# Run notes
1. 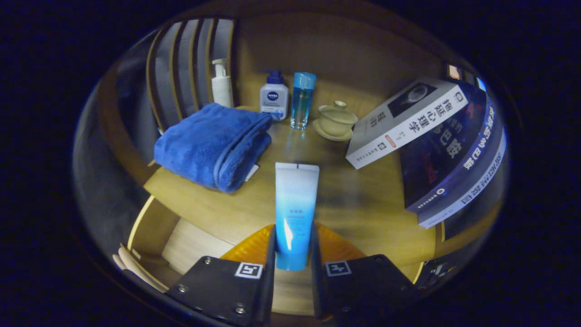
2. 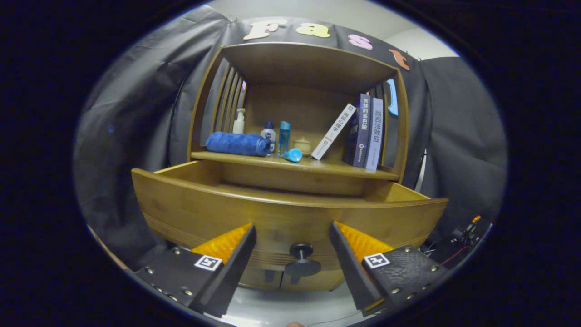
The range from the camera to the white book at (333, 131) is 46.4 centimetres.
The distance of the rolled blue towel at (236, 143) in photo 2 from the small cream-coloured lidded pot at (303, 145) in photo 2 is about 25.8 centimetres.
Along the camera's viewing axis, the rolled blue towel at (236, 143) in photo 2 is 35.2 centimetres out.
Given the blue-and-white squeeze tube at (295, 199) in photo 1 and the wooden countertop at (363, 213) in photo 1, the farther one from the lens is the wooden countertop.
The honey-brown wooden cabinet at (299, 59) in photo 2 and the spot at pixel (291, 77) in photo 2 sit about 15.5 centimetres from each other.
